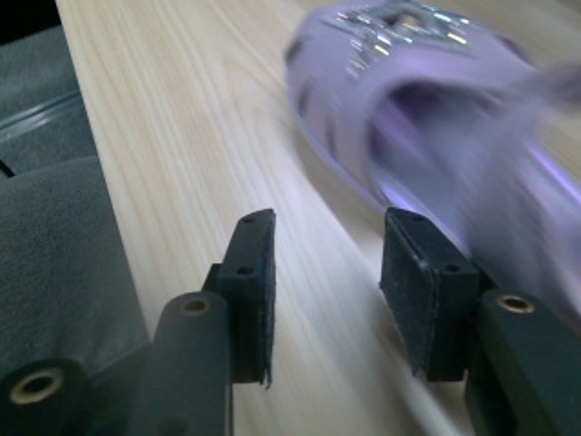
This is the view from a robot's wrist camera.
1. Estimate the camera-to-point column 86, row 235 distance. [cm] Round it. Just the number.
28
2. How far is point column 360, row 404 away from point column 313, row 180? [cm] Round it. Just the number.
8
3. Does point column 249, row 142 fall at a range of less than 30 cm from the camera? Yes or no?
yes
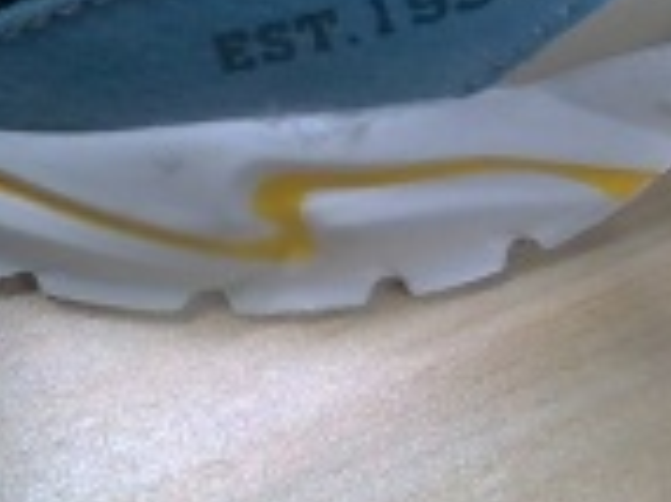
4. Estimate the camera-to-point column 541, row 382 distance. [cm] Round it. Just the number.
11
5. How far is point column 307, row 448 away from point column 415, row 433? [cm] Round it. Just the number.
1
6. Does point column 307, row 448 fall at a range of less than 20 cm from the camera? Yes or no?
yes
